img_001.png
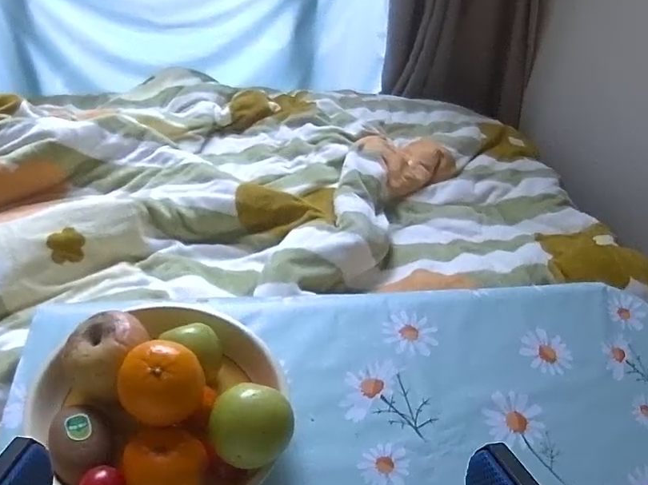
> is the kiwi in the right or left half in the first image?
left
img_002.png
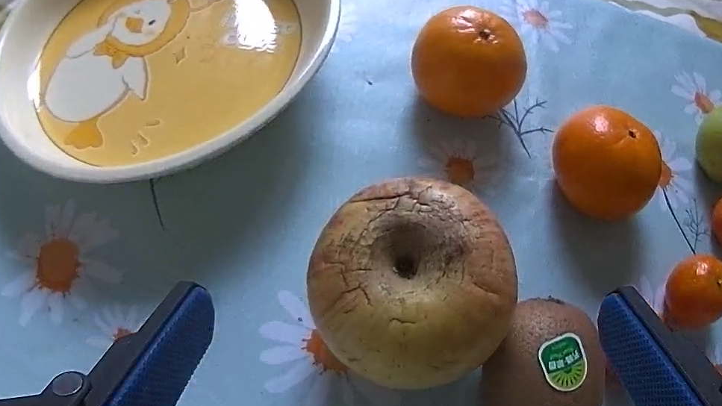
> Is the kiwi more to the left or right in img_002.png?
right
